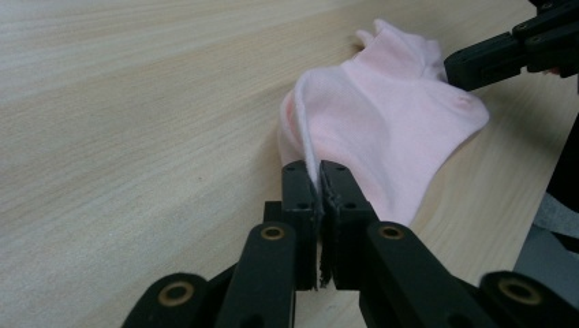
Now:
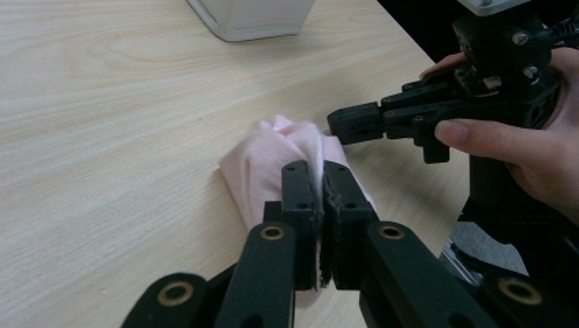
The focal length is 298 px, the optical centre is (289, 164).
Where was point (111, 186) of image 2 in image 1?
[194, 83]
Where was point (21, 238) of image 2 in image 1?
[115, 124]
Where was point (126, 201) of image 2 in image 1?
[211, 99]
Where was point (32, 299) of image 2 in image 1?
[133, 181]
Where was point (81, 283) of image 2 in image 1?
[177, 171]
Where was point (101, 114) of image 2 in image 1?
[175, 16]
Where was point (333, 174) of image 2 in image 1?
on the gripper
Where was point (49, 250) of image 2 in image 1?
[143, 138]
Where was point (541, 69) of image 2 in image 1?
out of view
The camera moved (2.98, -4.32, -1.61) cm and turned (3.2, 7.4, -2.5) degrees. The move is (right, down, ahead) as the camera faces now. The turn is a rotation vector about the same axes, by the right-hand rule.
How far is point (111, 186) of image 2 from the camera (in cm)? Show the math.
In image 1: (194, 83)
Lens distortion: small
Corrected for the turn = (194, 83) rotated by (-3.2, -7.4, 2.5) degrees = (155, 92)
Shift in y = 92 - 186 = -94 px
Pixels from centre = 92 - 164 = -72 px
Depth = (focal length * move down - pixels from centre * move ahead) / shift = (298 * (-4.32) - (-72) * (-1.61)) / (-94) = (-1287.36 - 115.92) / (-94) = -1403.28 / (-94) = 14.9 cm
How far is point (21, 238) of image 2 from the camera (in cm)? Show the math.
In image 1: (115, 124)
Lens distortion: small
Corrected for the turn = (115, 124) rotated by (-3.2, -7.4, 2.5) degrees = (62, 129)
Shift in y = 129 - 238 = -109 px
Pixels from centre = 129 - 164 = -35 px
Depth = (focal length * move down - pixels from centre * move ahead) / shift = (298 * (-4.32) - (-35) * (-1.61)) / (-109) = (-1287.36 - 56.35) / (-109) = -1343.71 / (-109) = 12.3 cm
